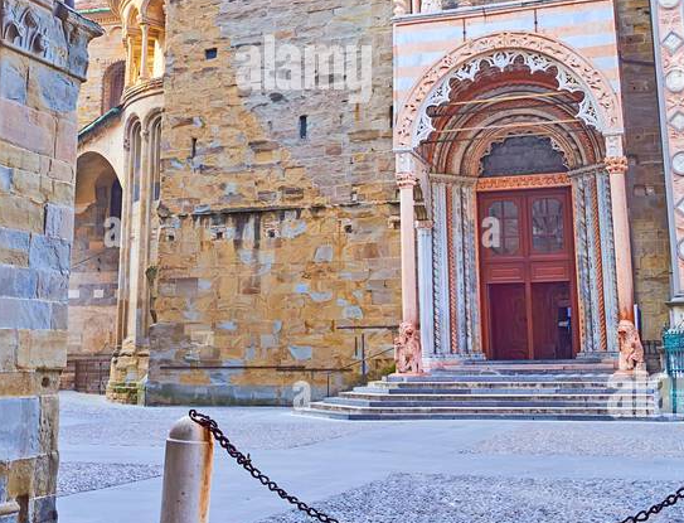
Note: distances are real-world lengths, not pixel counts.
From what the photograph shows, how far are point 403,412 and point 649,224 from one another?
526 cm

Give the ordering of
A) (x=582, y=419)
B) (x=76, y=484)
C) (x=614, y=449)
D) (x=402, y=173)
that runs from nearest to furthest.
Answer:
(x=76, y=484) → (x=614, y=449) → (x=582, y=419) → (x=402, y=173)

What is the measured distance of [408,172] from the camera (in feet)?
54.9

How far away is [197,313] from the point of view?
18807mm

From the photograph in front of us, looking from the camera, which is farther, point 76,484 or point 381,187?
point 381,187

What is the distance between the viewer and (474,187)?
60.5ft

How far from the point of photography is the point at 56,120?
528 centimetres

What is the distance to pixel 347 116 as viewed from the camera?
59.3ft

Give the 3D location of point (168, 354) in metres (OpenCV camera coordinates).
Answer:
(-3.47, 1.80, 18.95)

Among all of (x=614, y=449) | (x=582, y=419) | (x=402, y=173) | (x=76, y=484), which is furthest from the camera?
(x=402, y=173)

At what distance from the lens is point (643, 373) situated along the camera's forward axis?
15.0 meters

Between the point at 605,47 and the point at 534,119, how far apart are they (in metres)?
2.42

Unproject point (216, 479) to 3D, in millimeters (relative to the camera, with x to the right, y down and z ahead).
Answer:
(-1056, 1776, 8084)

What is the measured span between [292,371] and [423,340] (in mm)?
2693

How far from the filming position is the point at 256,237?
1856 cm

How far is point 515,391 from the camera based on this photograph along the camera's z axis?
1516 centimetres

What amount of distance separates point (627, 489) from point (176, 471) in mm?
3661

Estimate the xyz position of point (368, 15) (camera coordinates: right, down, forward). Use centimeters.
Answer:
(52, -487, 1812)

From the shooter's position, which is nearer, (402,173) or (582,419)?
(582,419)

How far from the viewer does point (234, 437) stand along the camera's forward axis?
1190 centimetres

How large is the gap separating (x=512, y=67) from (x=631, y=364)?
5583 millimetres

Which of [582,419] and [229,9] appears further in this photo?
[229,9]

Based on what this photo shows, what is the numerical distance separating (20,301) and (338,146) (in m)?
13.4
